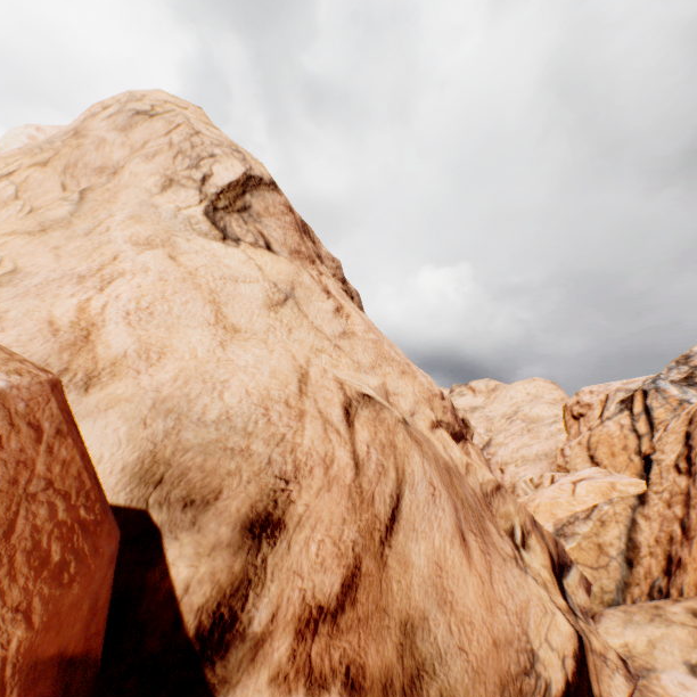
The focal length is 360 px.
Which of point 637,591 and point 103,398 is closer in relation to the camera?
point 103,398

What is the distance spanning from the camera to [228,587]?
3.00m

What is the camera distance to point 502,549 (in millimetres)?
5569

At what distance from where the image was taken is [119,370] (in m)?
3.98

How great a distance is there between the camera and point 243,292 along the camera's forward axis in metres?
6.29

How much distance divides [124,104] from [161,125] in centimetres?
159

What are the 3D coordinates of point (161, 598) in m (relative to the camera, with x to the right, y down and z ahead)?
(-1.41, 1.89, 2.76)

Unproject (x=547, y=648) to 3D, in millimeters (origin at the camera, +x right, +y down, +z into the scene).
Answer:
(2670, 4032, 4876)

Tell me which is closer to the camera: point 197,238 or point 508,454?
point 197,238

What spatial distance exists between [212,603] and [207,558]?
0.32 metres

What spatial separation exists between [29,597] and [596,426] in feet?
108

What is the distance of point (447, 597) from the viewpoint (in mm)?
4276

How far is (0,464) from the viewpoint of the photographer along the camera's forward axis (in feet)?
6.29

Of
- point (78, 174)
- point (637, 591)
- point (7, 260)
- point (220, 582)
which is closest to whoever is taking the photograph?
point (220, 582)

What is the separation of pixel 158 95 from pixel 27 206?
5.14 metres

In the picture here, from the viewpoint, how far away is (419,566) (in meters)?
4.24

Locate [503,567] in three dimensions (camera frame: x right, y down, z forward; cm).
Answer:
(222, 313, 518)

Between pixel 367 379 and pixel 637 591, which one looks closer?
pixel 367 379

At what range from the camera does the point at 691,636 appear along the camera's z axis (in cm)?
827

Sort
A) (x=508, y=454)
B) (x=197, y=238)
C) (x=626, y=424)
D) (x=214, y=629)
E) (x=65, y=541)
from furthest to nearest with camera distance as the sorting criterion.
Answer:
1. (x=508, y=454)
2. (x=626, y=424)
3. (x=197, y=238)
4. (x=214, y=629)
5. (x=65, y=541)

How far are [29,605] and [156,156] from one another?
341 inches

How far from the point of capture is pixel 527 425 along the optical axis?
120 ft

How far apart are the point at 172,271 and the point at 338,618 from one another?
5.06 m
